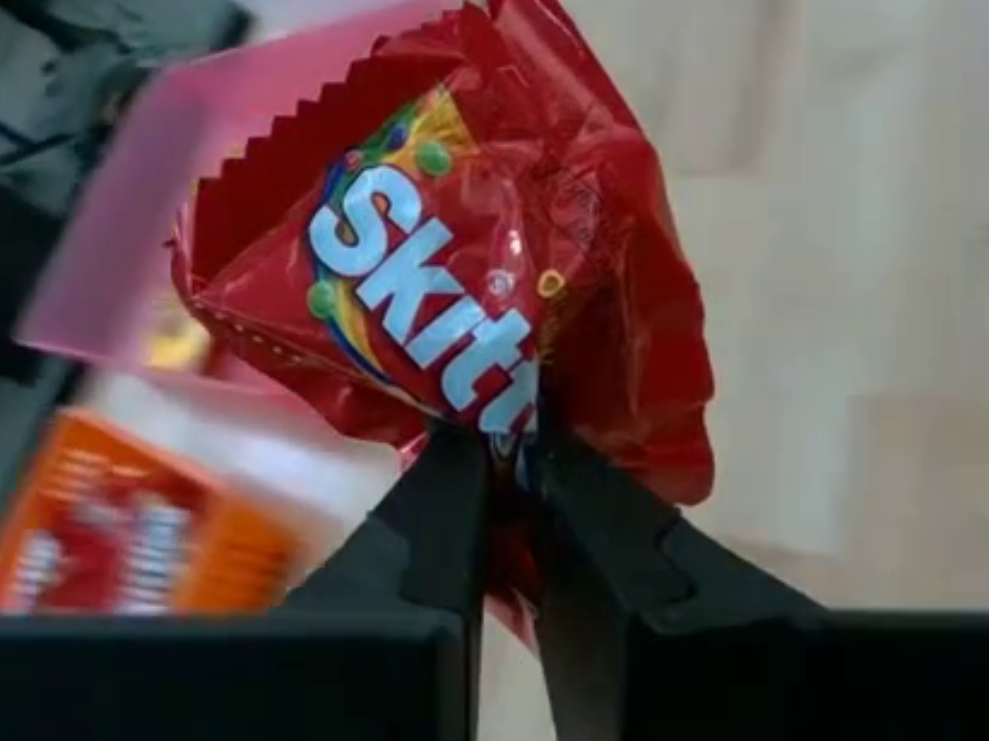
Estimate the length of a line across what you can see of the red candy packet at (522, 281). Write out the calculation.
True size ≈ 5.4 cm
Opposite edges: (323, 415), (663, 188)
Apparent size = √((663 − 323)² + (415 − 188)²) = 409 px
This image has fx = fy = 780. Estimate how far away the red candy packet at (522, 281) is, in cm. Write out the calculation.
Depth = focal length × true size / apparent size = 780 × 5.4 / 409 = 10.3 cm
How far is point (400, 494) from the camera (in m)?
0.081
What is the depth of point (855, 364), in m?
0.228
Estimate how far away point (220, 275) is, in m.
0.105
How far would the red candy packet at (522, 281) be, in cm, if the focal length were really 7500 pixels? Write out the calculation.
Depth = focal length × true size / apparent size = 7500 × 5.4 / 409 = 99.0 cm
